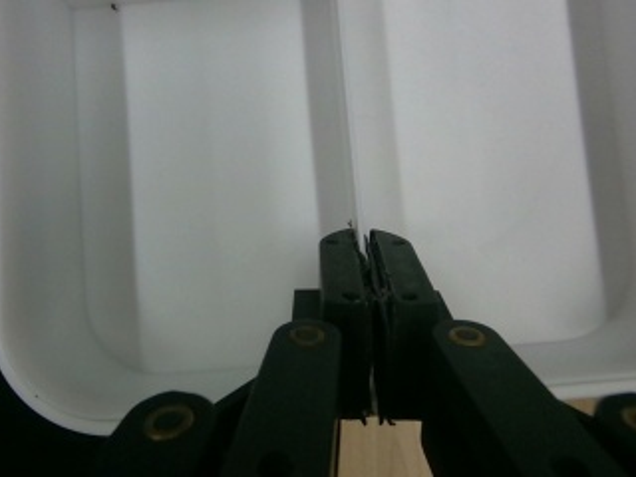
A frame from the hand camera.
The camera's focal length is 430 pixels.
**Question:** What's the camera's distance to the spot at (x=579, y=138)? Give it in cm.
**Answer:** 18.6 centimetres.

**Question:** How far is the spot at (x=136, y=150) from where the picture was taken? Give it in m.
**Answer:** 0.190 metres.

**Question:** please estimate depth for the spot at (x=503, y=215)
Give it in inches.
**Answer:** 7.3 inches.

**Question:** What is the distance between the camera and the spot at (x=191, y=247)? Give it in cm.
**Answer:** 18.7 centimetres.

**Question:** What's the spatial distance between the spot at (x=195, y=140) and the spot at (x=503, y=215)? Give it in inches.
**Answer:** 5.4 inches.

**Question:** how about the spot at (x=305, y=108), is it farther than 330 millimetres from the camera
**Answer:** No.

